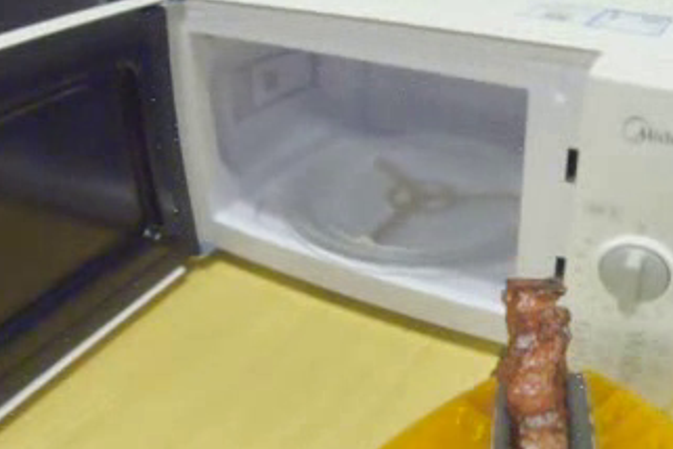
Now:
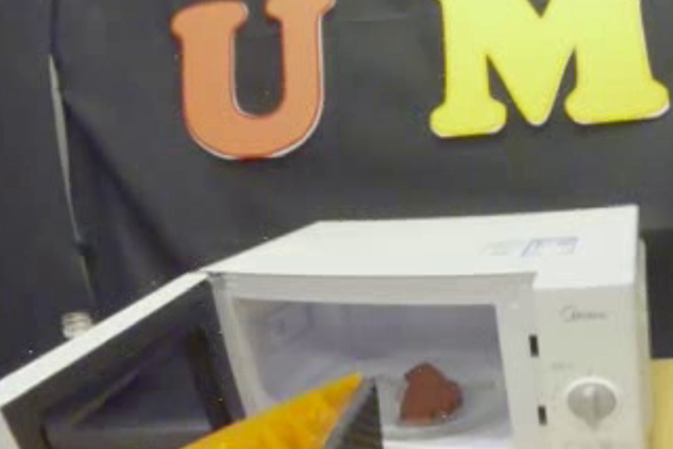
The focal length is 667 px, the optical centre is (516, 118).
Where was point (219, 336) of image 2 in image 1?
[164, 81]
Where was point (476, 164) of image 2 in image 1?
out of view
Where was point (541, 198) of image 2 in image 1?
out of view
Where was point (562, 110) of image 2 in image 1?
out of view
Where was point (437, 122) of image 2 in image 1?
out of view
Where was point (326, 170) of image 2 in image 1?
out of view
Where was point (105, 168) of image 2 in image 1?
out of view
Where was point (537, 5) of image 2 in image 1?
out of view
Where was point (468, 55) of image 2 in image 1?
out of view
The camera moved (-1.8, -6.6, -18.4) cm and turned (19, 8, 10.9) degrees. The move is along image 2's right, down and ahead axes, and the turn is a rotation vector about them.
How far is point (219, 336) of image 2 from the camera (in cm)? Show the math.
In image 1: (164, 81)
Lens distortion: too large to triangulate
Depth by eye: about 57.7 cm
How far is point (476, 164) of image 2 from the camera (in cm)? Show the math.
In image 1: out of view, so can't triangulate
Depth by eye: about 98.5 cm
